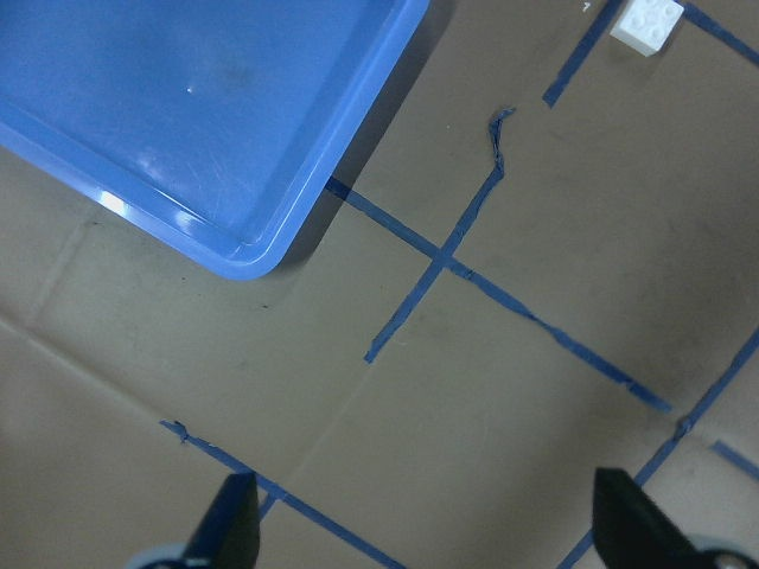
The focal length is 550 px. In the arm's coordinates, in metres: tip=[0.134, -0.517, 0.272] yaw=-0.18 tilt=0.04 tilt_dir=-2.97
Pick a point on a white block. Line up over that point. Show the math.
White block: at (644, 26)
Going straight down, the gripper lands at: (410, 314)
Offset right in the picture ~ 0.161 m
Offset up in the picture ~ 0.199 m
Picture right, in the arm's axes = (cos(yaw), sin(yaw)) = (cos(-0.18), sin(-0.18)) = (0.984, -0.179)
Picture up, in the arm's axes = (-sin(yaw), cos(yaw)) = (0.179, 0.984)
Move = offset right * picture right + offset up * picture up = 0.161 * (0.984, -0.179) + 0.199 * (0.179, 0.984) = (0.194, 0.167) m
New position = tip + move = (0.134, -0.517) + (0.194, 0.167) = (0.328, -0.350) m
Distance to move = sqrt(0.194**2 + 0.167**2) = 0.256 m
Lined up before moving (within 0.02 m)? 0.256 >= 0.02, so no
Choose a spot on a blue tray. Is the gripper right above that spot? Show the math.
Blue tray: at (204, 117)
Going straight down, the gripper lands at: (410, 314)
Offset right in the picture ~ -0.150 m
Offset up in the picture ~ 0.154 m
Picture right, in the arm's axes = (cos(yaw), sin(yaw)) = (cos(-0.18), sin(-0.18)) = (0.984, -0.179)
Picture up, in the arm's axes = (-sin(yaw), cos(yaw)) = (0.179, 0.984)
Move = offset right * picture right + offset up * picture up = -0.150 * (0.984, -0.179) + 0.154 * (0.179, 0.984) = (-0.120, 0.178) m
New position = tip + move = (0.134, -0.517) + (-0.120, 0.178) = (0.014, -0.339) m
Distance to move = sqrt((-0.120)**2 + 0.178**2) = 0.215 m
Lined up (within 0.02 m)? 0.215 >= 0.02, so no
